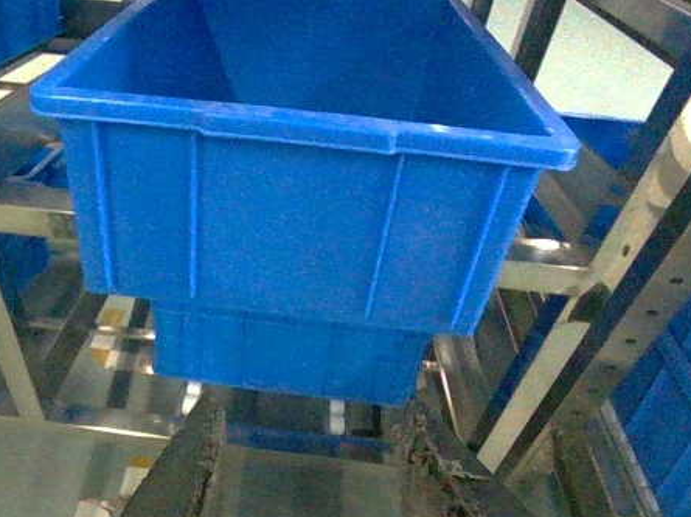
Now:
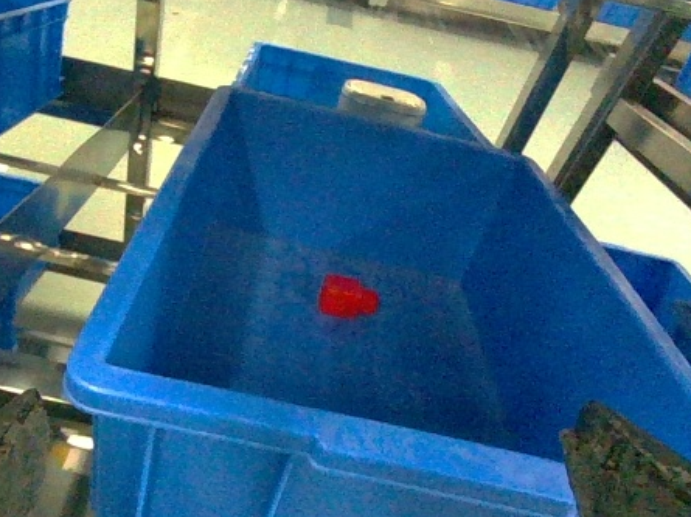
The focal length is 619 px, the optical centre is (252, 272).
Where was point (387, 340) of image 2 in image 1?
hidden
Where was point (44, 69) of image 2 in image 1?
[42, 4]
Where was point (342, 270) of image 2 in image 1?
hidden
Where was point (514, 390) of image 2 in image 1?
hidden
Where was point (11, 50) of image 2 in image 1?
out of view
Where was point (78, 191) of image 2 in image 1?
hidden
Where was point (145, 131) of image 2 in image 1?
hidden
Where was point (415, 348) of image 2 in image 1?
hidden
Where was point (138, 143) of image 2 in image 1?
hidden
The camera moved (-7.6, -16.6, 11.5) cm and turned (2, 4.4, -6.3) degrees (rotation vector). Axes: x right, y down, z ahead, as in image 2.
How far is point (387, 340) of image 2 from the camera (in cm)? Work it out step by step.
In image 1: hidden, so can't triangulate
Estimated depth ≈ 63.9 cm
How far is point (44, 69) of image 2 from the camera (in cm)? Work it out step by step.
In image 1: (42, 4)
Lens distortion: small
Without the rotation = (42, 4) rotated by (-2, -4.4, 6.3) degrees = (22, -2)
Parallax in y = -2 − 69 = -71 px
Pixels from centre = -2 − 272 = -274 px
Depth = (focal length × move down − pixels from centre × move ahead) ÷ parallax = (619 × (-16.6) − (-274) × 11.5) ÷ (-71) = (-10275.4 − (-3151)) ÷ (-71) = -7124.4 ÷ (-71) = 100.3 cm
